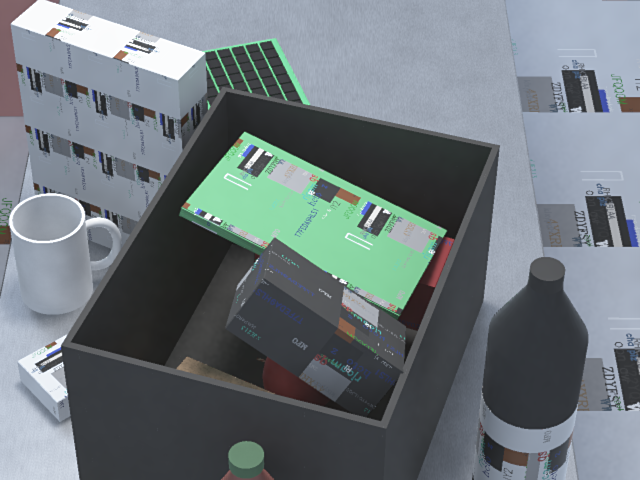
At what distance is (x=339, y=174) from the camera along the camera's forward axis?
5.741 ft

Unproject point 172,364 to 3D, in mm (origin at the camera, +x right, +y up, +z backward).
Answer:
(-155, -131, -1731)

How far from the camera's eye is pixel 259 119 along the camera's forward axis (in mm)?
1736

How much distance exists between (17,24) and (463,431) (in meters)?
0.625

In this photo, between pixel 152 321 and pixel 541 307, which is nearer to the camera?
pixel 541 307

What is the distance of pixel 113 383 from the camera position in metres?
1.461

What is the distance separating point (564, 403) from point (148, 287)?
17.03 inches

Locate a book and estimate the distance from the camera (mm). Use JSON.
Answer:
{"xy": [316, 221], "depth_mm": 1606}

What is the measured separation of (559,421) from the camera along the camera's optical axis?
1470 mm

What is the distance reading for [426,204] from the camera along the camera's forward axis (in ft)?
5.701

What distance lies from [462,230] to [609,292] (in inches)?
55.07

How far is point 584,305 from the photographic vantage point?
113.59 inches

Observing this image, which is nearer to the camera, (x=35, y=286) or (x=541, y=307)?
(x=541, y=307)

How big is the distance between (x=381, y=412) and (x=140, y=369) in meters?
0.338

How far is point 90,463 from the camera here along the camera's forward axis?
1551 millimetres

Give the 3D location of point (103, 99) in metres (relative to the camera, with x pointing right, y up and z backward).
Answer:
(-0.226, 0.147, -1.718)

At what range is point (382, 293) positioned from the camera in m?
1.552

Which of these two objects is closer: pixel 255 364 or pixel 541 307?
pixel 541 307
